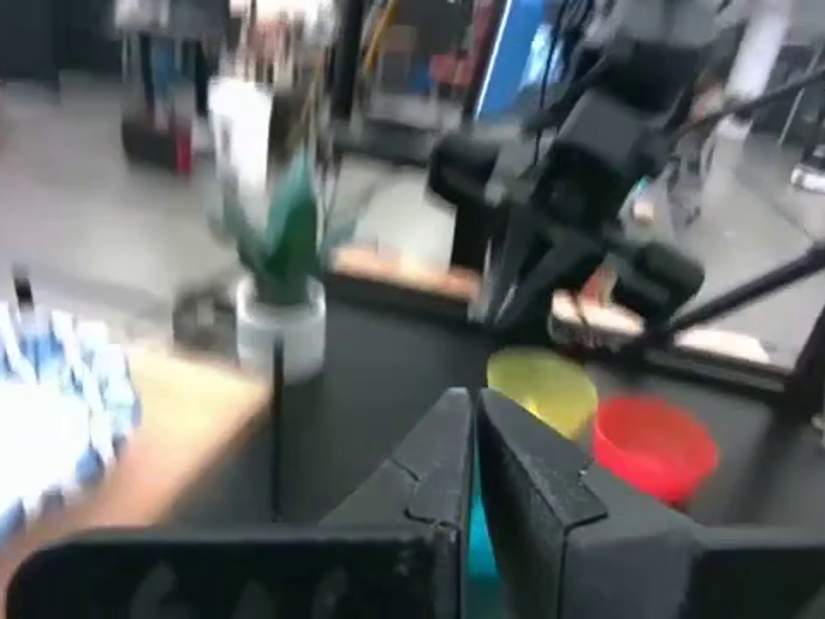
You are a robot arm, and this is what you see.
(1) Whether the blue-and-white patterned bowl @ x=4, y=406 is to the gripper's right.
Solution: no
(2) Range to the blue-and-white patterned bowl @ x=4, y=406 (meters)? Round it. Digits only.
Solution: 0.32
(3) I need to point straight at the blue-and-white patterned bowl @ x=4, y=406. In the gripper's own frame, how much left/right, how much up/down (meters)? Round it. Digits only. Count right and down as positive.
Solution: -0.25, 0.10
